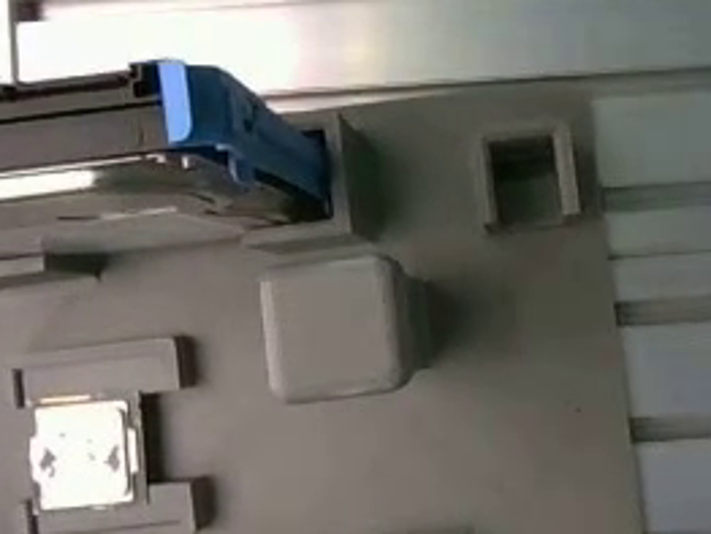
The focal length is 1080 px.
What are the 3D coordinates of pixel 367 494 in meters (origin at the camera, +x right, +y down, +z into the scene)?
(0.005, 0.076, 0.363)

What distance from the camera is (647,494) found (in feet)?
1.160

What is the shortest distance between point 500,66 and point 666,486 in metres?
0.155

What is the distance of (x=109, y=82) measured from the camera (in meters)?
0.227

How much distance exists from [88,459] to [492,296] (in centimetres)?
14.0

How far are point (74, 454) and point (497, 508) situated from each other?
5.42 inches

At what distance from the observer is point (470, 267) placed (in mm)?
360

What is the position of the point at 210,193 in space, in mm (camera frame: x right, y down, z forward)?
(-32, -17, 257)

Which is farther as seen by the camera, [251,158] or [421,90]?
[421,90]

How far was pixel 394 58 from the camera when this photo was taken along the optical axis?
14.69 inches

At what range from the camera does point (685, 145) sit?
1.166ft

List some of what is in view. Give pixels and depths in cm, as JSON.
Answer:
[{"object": "disk", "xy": [47, 145], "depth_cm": 22.9}, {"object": "grey fixture plate", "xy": [454, 375], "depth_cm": 36.0}]

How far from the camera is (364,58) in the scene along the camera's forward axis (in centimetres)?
37.5

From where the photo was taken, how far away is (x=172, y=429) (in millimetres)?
375

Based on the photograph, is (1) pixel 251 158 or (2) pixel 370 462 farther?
(2) pixel 370 462

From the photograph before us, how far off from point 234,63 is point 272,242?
0.226 feet

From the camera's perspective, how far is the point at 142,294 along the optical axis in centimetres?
37.7
